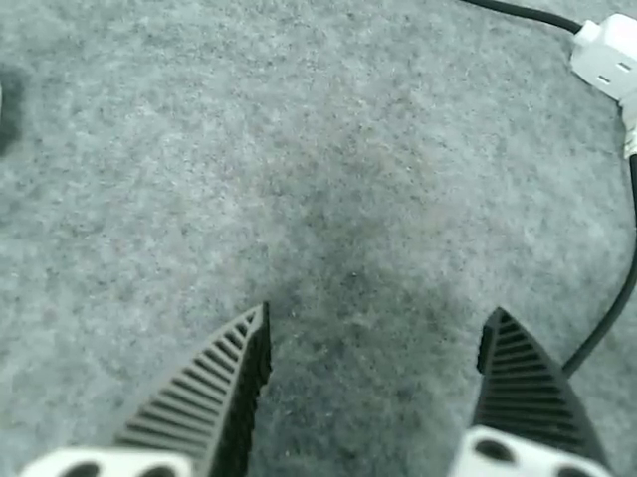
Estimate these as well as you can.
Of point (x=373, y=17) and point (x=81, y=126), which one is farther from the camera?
Point (x=373, y=17)
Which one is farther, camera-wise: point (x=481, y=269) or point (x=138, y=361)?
Point (x=481, y=269)
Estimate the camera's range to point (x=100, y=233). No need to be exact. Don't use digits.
One hundred forty-three millimetres
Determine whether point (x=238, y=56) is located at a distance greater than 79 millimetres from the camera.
Yep
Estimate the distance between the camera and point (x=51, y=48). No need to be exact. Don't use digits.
One hundred fifty-seven millimetres
